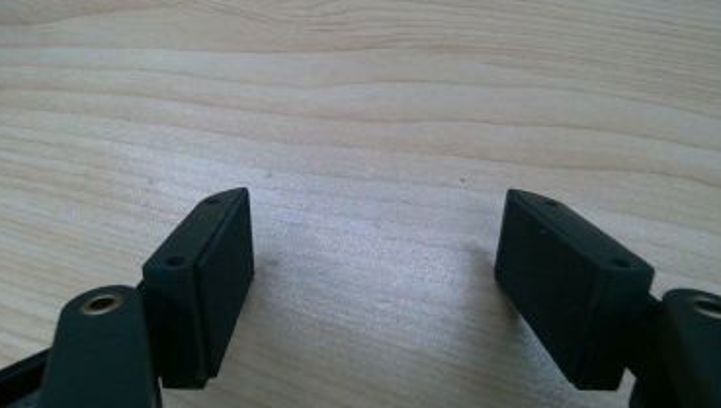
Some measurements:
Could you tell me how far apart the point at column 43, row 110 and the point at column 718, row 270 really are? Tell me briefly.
Roughly 19.5 cm in a straight line.

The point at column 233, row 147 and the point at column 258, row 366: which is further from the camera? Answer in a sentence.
The point at column 233, row 147 is farther.

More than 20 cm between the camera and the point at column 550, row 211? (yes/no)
No.

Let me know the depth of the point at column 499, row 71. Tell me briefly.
14.2 cm from the camera.

